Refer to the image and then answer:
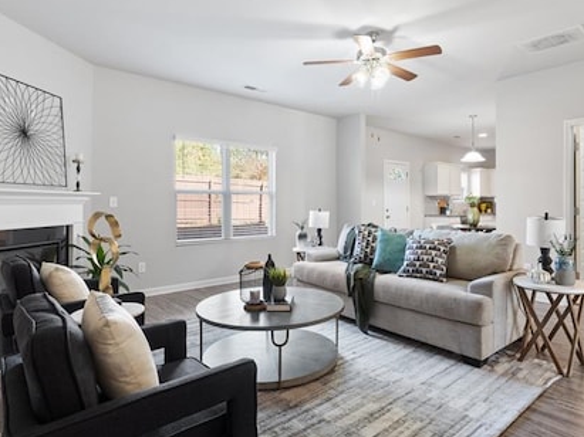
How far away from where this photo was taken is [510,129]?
4.53m

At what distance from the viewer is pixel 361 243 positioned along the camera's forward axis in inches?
154

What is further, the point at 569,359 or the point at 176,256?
the point at 176,256

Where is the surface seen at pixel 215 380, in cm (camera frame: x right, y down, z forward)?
(-26, 56, 139)

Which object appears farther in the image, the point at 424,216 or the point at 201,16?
the point at 424,216

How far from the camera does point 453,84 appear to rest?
477cm

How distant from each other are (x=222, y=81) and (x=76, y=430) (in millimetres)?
4487

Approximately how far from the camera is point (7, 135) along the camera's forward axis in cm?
351

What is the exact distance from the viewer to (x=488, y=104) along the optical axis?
5673mm

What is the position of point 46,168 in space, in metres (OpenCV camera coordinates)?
(-2.36, -0.50, 3.92)

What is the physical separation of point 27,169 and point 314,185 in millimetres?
4134

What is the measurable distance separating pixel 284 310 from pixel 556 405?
1718 mm

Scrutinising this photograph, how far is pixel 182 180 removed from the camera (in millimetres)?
5320

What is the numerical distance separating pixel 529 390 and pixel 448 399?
0.55 meters

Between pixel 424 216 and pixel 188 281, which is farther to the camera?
pixel 424 216

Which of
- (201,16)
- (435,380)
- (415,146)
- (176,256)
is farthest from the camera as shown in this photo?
(415,146)

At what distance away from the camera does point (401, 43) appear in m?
3.50

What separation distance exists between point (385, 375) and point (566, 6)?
3.11m

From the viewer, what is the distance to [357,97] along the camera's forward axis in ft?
18.1

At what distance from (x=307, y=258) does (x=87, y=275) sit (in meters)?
2.25

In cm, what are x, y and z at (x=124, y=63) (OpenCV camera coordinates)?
(-184, -174, 436)

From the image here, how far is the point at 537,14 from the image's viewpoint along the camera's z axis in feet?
9.50

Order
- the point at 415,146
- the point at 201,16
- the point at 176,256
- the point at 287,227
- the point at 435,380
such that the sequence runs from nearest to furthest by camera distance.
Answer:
the point at 435,380 < the point at 201,16 < the point at 176,256 < the point at 287,227 < the point at 415,146
